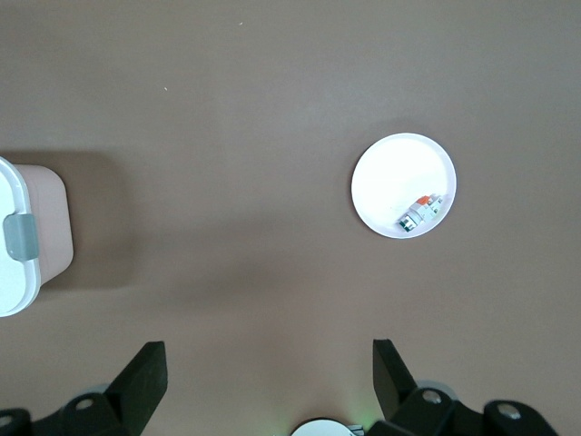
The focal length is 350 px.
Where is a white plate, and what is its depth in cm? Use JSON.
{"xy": [390, 173], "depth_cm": 62.2}
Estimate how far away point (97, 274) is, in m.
0.653
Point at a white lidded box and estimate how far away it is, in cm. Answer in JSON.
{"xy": [18, 272], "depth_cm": 49.4}
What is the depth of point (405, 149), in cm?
61.4
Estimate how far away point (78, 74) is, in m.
0.592
